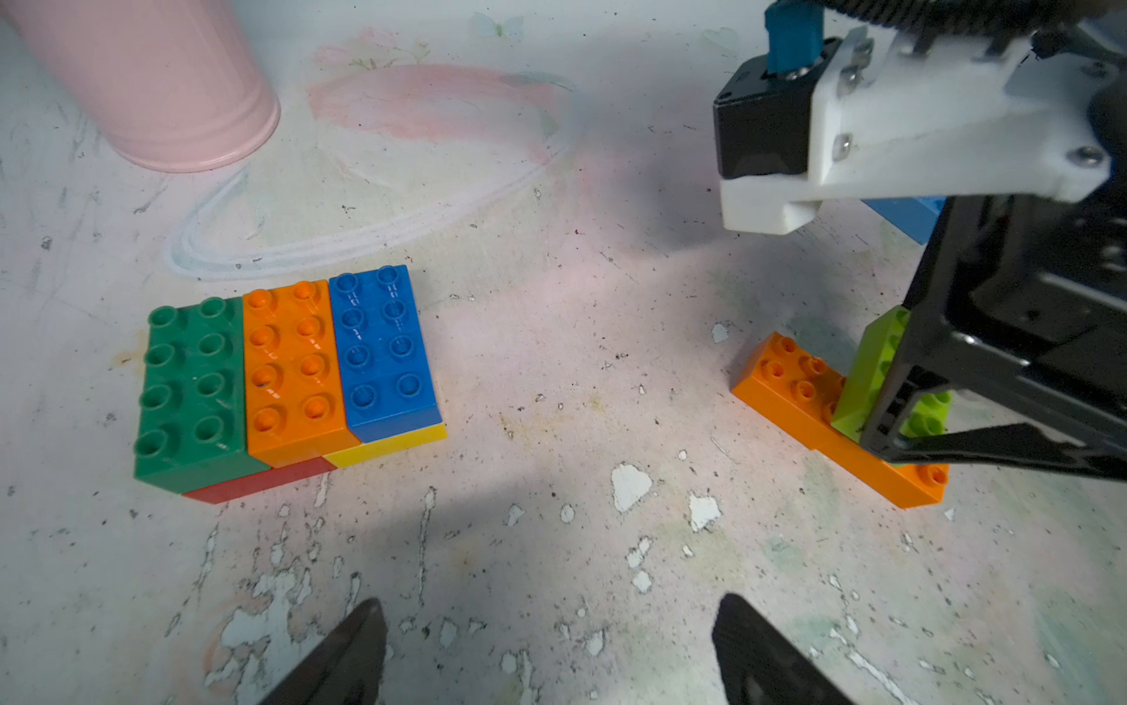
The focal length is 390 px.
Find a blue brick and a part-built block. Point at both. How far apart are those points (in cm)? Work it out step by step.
Blue brick: at (385, 371), depth ≈ 15.0 cm
Part-built block: at (295, 405), depth ≈ 14.2 cm
Difference in the image plane ≈ 3.1 cm
Depth difference = 15.0 - 14.2 = 0.8 cm
Distance = √(difference in the image plane² + depth difference²) = √(3.1² + 0.8²) = 3.2 cm
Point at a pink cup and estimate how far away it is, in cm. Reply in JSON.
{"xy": [154, 64], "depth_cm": 18.6}
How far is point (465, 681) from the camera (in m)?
0.146
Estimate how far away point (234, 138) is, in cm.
22.6
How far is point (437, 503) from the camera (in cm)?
17.0
